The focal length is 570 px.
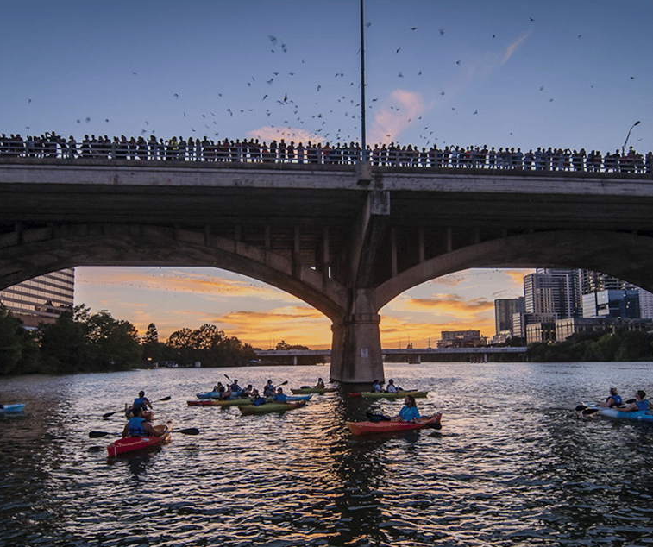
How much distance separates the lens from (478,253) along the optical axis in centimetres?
3857

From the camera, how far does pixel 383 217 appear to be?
31132 millimetres

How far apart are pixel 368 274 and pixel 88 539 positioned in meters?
29.1

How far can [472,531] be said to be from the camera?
31.0 ft

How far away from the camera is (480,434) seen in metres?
19.5

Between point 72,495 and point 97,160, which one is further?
point 97,160

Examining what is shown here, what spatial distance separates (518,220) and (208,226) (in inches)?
799

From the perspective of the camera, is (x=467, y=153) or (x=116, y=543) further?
(x=467, y=153)

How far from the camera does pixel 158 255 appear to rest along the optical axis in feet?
135

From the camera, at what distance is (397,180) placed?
101 ft

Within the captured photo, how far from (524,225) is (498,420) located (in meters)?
19.2

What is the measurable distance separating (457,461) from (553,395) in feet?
80.1

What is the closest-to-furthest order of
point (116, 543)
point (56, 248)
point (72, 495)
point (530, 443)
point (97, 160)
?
point (116, 543), point (72, 495), point (530, 443), point (97, 160), point (56, 248)

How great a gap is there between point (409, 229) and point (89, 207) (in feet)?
68.0

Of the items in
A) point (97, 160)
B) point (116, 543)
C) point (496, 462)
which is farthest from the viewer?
point (97, 160)

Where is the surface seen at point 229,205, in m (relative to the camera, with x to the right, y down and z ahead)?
(-5.64, -3.96, 33.09)

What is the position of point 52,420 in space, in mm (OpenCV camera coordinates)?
(-12259, 6569, 25294)

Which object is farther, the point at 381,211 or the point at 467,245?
the point at 467,245

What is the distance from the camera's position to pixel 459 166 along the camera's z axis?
3176 cm

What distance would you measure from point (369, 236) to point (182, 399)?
17.2 m

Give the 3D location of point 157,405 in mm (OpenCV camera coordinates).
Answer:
(-10093, 7848, 33794)

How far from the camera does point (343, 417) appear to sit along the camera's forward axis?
24773 mm

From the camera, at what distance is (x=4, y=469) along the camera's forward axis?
47.9 ft
